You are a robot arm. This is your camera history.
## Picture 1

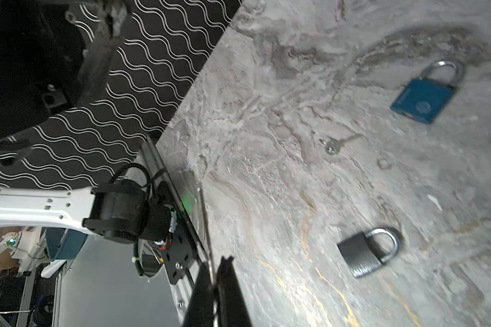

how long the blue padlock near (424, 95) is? 72 millimetres
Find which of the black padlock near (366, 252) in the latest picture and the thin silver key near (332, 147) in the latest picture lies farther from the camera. the thin silver key
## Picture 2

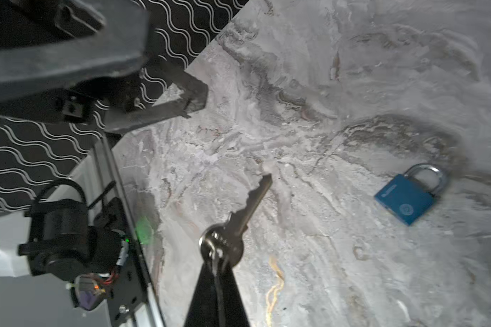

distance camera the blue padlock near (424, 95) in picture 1 233 millimetres
